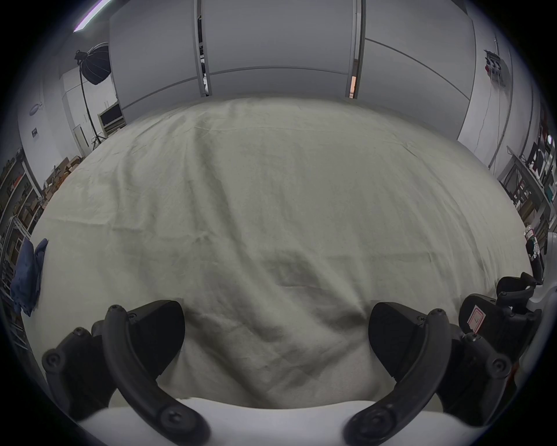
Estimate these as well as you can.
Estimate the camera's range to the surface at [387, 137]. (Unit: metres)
0.227 metres
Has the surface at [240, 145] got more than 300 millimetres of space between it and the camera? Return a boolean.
false
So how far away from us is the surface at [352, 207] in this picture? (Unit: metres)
0.119 metres
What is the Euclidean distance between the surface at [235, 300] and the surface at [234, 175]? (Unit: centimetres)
10.6 centimetres
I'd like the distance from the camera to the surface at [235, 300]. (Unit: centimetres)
7.9 centimetres
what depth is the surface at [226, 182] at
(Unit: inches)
5.3 inches
